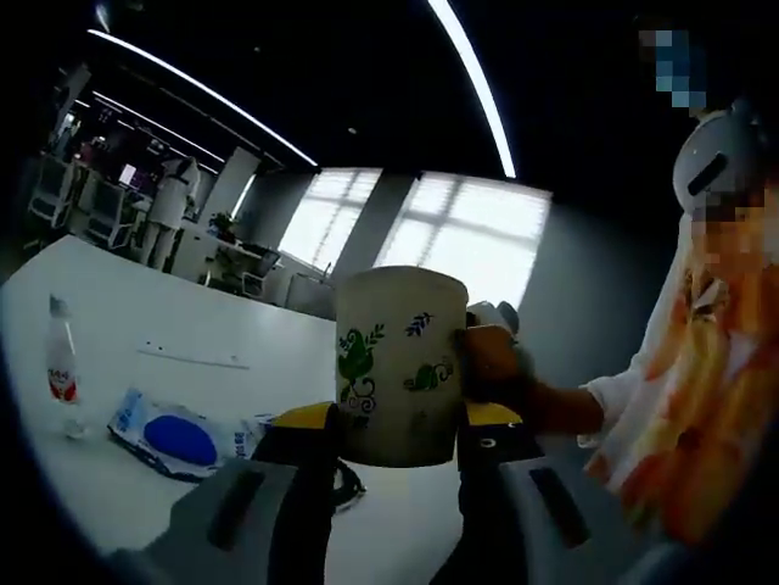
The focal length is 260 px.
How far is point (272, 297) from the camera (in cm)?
353.8
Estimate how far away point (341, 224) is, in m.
3.822
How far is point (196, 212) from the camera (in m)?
4.137
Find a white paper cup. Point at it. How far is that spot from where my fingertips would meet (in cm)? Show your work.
Where the fingertips would meet: pixel (392, 388), depth: about 12.4 cm
White paper cup: pixel (398, 313), depth: about 9.5 cm
Ahead = object depth - fingertip depth = 9.5 - 12.4 = -2.9 cm
Right of the fingertips: about 0.3 cm
Down from the fingertips: about -4.1 cm
Distance = sqrt(ahead^2 + right^2 + down^2) = sqrt((-2.9)^2 + 0.3^2 + (-4.1)^2) = 5.0 cm
